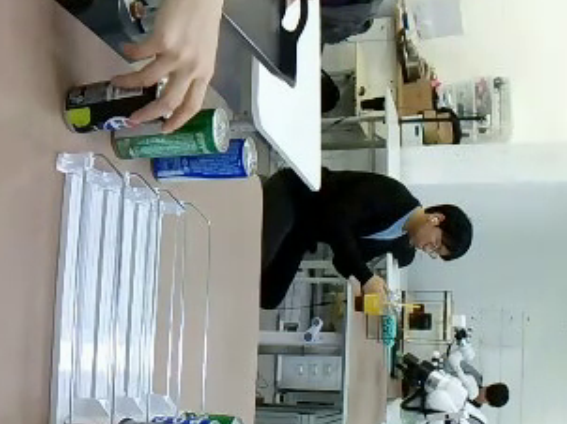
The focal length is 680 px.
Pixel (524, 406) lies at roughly 5.0 meters from the camera.
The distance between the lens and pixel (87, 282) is 0.7 meters.
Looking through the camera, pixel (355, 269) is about 2.8 meters away.
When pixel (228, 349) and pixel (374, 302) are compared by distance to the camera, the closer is pixel (228, 349).
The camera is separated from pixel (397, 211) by 2.7 meters.
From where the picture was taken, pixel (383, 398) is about 2.9 meters away.
